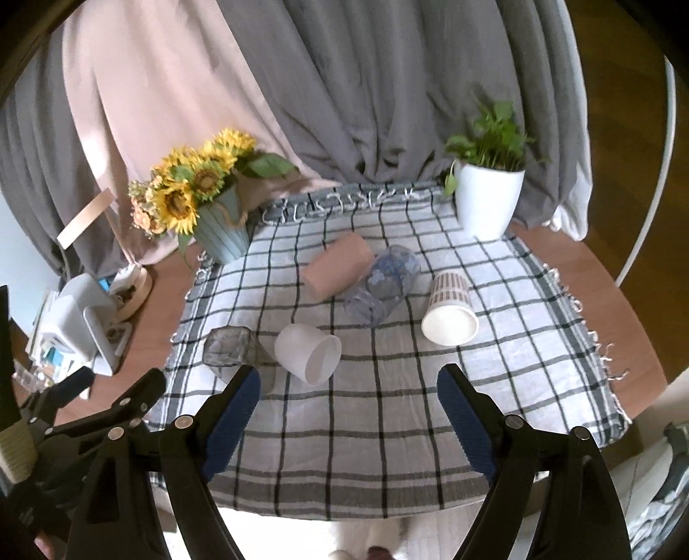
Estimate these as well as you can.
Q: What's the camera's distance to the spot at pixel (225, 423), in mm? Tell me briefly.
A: The camera is separated from the spot at pixel (225, 423) by 79 millimeters.
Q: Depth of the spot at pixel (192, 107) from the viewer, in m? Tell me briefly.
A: Seen from the camera, the spot at pixel (192, 107) lies at a depth of 0.393 meters.
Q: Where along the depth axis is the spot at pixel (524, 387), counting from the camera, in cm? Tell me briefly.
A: The z-distance from the camera to the spot at pixel (524, 387) is 26.8 centimeters.
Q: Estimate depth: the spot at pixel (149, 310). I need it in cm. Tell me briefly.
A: The distance between the lens and the spot at pixel (149, 310) is 49.1 centimeters.
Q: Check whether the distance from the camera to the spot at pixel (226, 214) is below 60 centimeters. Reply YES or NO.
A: YES.
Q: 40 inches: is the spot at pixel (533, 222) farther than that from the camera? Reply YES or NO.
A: NO.
